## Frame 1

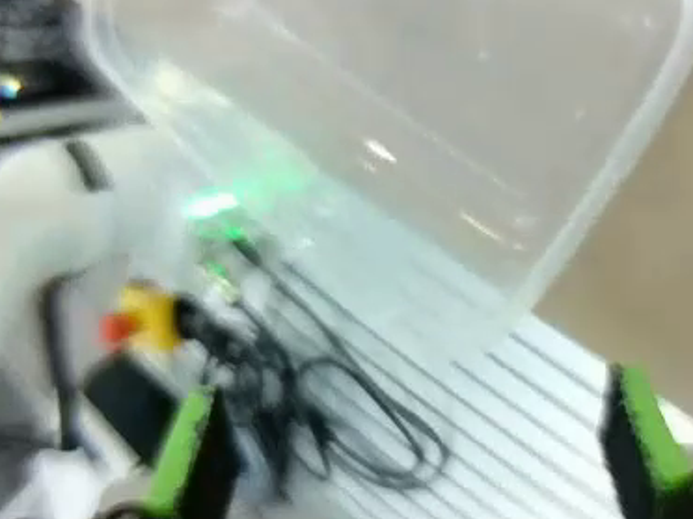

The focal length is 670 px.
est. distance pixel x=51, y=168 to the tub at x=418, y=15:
33 cm
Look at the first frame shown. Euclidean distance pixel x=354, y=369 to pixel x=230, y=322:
16 cm
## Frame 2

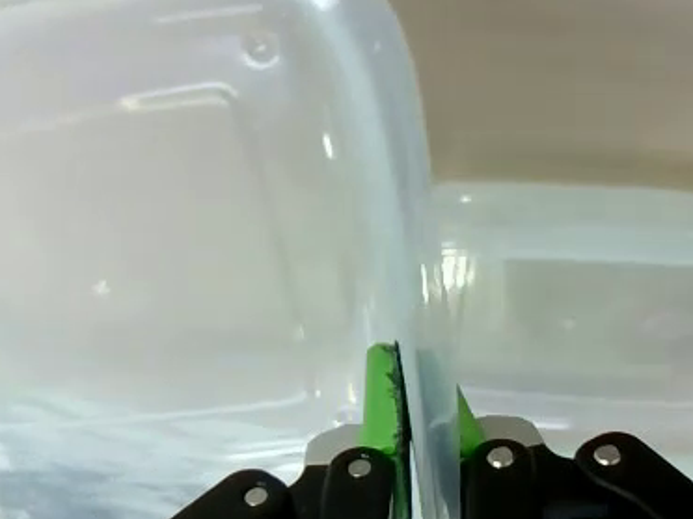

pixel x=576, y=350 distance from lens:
37 cm
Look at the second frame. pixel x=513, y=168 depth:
32 cm
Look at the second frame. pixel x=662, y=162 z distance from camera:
31 cm
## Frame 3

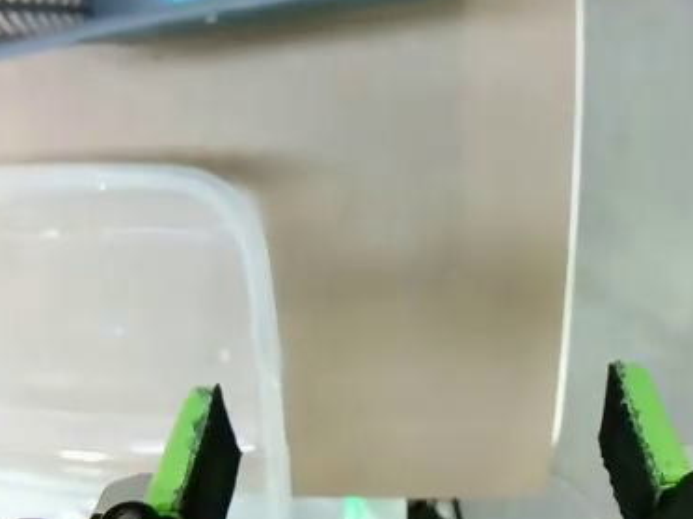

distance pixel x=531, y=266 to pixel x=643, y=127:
93 cm
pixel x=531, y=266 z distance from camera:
36 cm
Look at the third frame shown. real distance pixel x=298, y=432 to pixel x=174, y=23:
25 cm
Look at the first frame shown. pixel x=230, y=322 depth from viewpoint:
73 cm
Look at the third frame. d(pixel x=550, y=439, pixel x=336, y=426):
13 cm
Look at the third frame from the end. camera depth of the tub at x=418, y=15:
36 cm
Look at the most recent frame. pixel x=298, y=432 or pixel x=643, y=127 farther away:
pixel x=643, y=127
